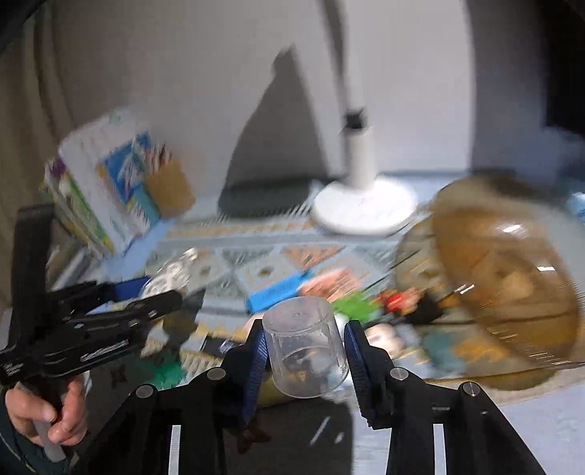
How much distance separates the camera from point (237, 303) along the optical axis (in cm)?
27.7

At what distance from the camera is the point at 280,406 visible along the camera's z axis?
172mm

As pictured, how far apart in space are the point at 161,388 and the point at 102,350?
0.427ft

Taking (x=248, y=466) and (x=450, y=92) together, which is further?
(x=450, y=92)

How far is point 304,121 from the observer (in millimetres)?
403

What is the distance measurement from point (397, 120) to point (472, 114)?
13.8 centimetres

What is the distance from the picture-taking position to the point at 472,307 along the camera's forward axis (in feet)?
0.64

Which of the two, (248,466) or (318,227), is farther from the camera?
(318,227)

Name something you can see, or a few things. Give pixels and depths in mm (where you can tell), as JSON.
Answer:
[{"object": "tilted amber glass bowl", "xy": [513, 280]}, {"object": "clear plastic cup", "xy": [305, 352]}, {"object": "dispenser", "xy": [169, 274], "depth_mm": 208}, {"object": "green toy", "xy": [356, 306], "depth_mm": 204}, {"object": "pink card box", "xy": [333, 282], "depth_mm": 244}, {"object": "blue box", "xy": [278, 294]}]

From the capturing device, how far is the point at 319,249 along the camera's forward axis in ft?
1.04

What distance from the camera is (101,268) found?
0.43 metres

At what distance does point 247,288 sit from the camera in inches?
11.58

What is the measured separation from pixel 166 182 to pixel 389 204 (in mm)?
438

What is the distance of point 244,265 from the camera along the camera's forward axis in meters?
0.33

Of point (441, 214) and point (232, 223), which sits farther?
point (232, 223)

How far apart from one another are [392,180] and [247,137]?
282 mm

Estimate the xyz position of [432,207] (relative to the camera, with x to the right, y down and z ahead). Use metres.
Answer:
(0.142, -0.034, 0.222)

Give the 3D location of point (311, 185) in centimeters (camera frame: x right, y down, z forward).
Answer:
(3.6, -9.9, 46.1)
